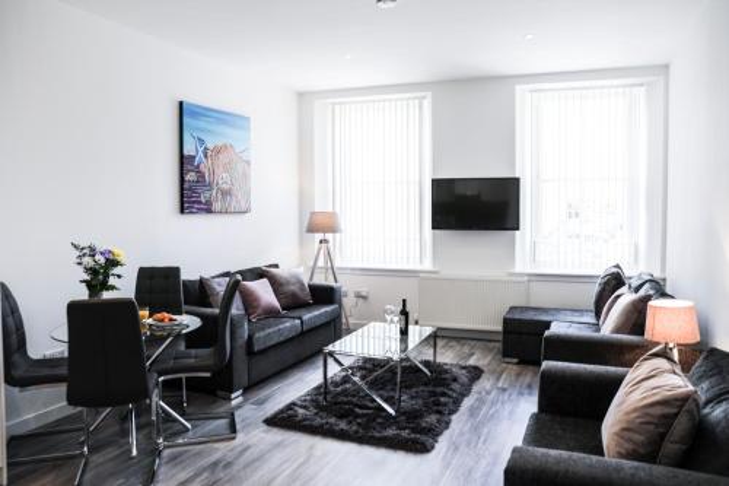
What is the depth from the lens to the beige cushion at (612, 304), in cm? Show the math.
Opposite edges: (628, 285), (598, 323)
Physical size parallel to the image plane ≈ 37.9 cm
Size in the image = sqrt((628 - 598)^2 + (323 - 285)^2) = 48 px
Focal length ≈ 590 px
Depth = focal length * physical size / size in the image = 590 * 37.9 / 48 = 465.9 cm
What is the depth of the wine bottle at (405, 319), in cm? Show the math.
Opposite edges: (404, 298), (404, 336)
Physical size parallel to the image plane ≈ 29.6 cm
Size in the image = 336 - 298 = 38 px
Depth = focal length * physical size / size in the image = 590 * 29.6 / 38 = 459.6 cm
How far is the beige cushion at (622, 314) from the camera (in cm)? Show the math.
Opposite edges: (600, 333), (650, 295)
Physical size parallel to the image plane ≈ 43.0 cm
Size in the image = sqrt((650 - 600)^2 + (333 - 295)^2) = 63 px
Depth = focal length * physical size / size in the image = 590 * 43.0 / 63 = 402.7 cm
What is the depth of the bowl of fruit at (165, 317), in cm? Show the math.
Opposite edges: (151, 318), (175, 318)
Physical size parallel to the image plane ≈ 15.4 cm
Size in the image = 175 - 151 = 24 px
Depth = focal length * physical size / size in the image = 590 * 15.4 / 24 = 378.6 cm
